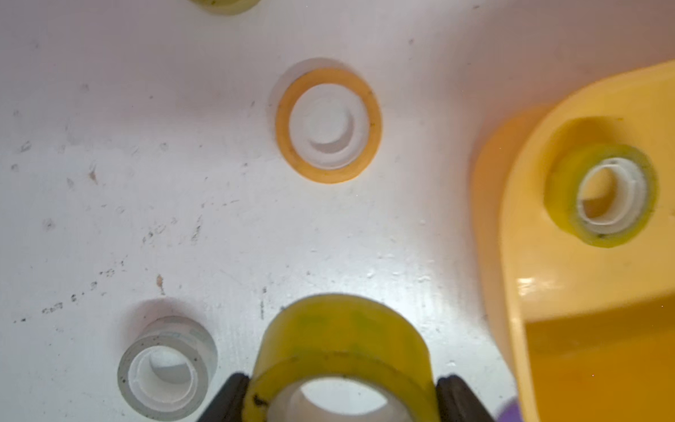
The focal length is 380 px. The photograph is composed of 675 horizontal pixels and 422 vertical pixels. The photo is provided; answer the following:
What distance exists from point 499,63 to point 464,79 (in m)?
0.019

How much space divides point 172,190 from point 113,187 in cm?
3.0

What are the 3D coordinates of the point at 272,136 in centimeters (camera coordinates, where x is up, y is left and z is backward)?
(3.7, 3.3, -19.7)

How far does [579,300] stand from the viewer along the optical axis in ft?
0.729

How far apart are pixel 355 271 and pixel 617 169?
0.144 m

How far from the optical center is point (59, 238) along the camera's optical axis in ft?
0.671

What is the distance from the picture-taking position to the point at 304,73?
183 mm

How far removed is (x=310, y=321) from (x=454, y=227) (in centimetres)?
14.2

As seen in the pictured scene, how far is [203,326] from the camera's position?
219mm

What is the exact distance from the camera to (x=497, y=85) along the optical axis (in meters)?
0.195

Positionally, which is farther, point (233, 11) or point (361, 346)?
point (233, 11)

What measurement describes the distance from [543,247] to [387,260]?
0.087 m

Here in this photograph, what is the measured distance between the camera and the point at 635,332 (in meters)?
0.225

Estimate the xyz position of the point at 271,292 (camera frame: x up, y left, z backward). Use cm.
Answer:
(-4.2, 3.6, -21.6)

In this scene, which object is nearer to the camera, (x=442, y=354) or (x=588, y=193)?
(x=588, y=193)

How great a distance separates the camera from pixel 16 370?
0.221 metres

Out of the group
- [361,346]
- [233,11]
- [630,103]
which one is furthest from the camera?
[630,103]

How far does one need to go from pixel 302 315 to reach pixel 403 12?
0.154m

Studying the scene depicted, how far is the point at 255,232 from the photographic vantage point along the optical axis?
20.8 centimetres

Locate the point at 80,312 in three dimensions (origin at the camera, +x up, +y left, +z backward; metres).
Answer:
(-0.051, 0.140, -0.214)

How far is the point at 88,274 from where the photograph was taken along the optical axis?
210 millimetres

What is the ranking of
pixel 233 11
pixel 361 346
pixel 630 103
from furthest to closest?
pixel 630 103, pixel 233 11, pixel 361 346
